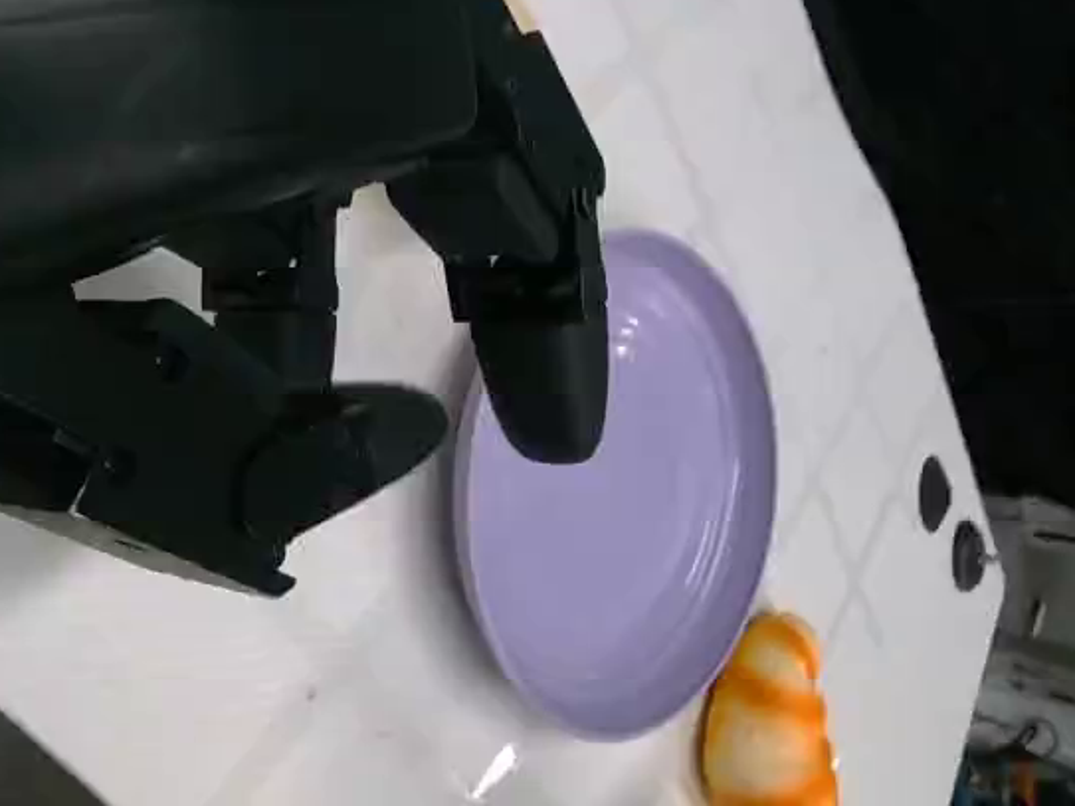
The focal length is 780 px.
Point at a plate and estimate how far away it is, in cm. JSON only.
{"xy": [638, 531], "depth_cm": 34.3}
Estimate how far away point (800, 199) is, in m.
0.479
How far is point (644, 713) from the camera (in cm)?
31.1
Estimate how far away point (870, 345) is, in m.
0.538
